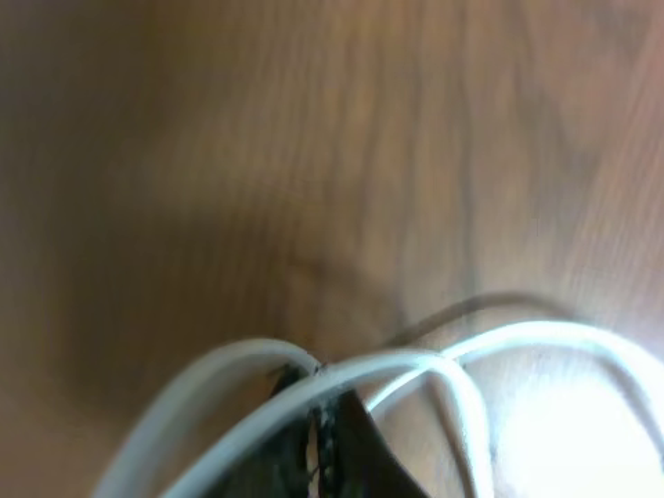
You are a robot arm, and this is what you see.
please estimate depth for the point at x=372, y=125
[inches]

5

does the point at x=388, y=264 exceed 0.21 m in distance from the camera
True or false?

false

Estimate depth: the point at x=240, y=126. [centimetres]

12

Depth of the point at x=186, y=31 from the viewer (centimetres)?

12

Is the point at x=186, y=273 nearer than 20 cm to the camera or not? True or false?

true

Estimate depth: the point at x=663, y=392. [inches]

4

